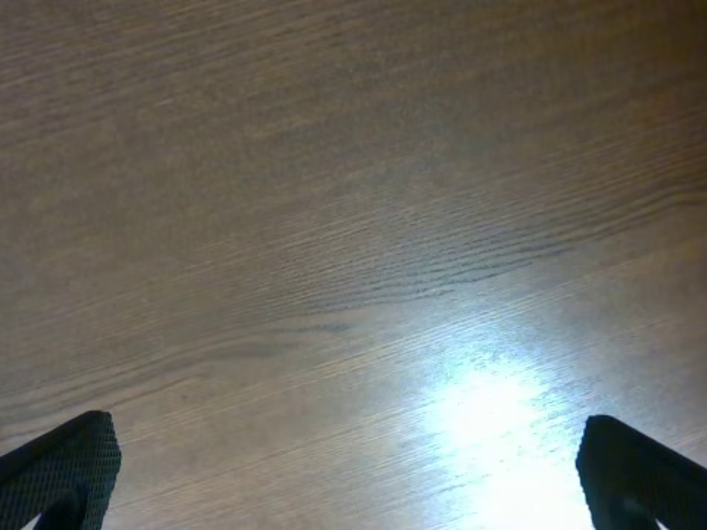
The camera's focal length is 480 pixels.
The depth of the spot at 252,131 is 29.0 cm.
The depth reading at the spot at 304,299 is 31.7 cm.
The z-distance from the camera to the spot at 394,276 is 32.4 cm.
